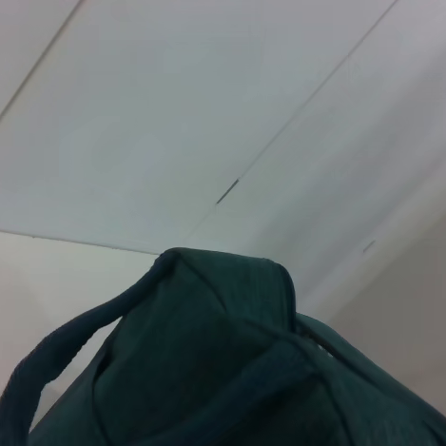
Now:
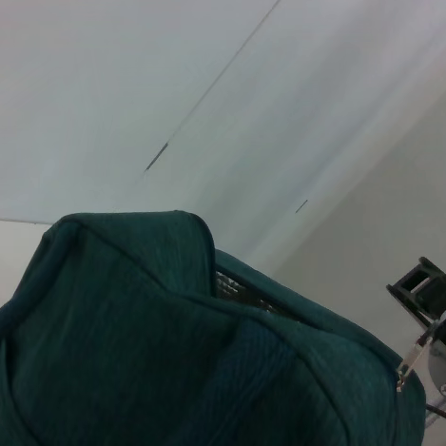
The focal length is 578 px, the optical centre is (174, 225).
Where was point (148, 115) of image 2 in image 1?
[222, 153]
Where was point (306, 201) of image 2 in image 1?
[374, 241]
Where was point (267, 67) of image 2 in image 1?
[338, 111]
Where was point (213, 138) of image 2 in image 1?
[282, 176]
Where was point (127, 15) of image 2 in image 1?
[209, 64]
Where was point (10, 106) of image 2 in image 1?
[101, 142]
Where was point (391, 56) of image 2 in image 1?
out of view
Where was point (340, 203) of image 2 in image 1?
[410, 246]
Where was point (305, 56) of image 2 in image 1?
[376, 101]
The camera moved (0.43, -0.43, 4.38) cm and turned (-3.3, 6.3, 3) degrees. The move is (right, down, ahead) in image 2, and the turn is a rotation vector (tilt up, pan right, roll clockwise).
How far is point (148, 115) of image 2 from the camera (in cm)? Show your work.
Same point in image 1: (222, 153)
Lens distortion: small
Without the rotation = (222, 153) rotated by (3.3, -6.3, -3) degrees = (154, 118)
Disparity in x = 154 - 148 = 6 px, too small to triangulate
Depth ≈ 65.8 cm
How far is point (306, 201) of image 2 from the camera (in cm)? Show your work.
Same point in image 1: (374, 241)
Lens distortion: small
Without the rotation = (374, 241) rotated by (3.3, -6.3, -3) degrees = (305, 199)
Disparity in y = 199 - 201 = -2 px, too small to triangulate
Depth ≈ 144.5 cm
